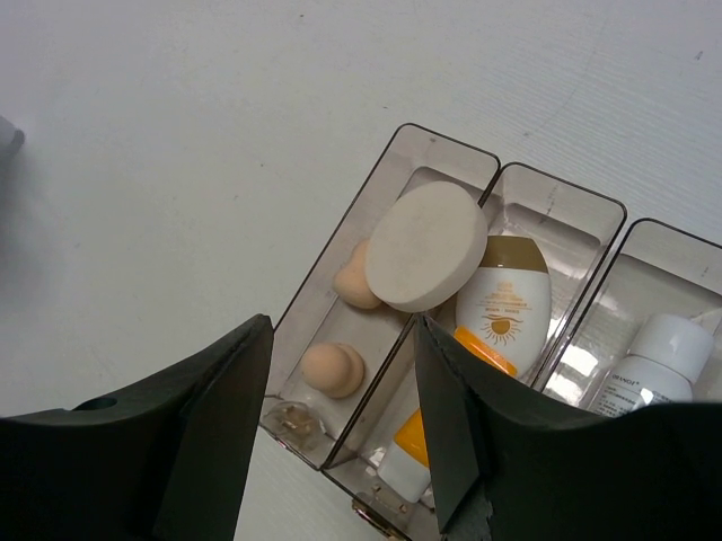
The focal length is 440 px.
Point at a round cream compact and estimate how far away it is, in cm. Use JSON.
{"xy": [426, 246], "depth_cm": 26.9}
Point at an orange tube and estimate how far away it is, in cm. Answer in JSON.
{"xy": [413, 437], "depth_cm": 28.4}
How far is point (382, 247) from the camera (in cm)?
29.5
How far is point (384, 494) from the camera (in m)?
0.294
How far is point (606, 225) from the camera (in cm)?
30.4
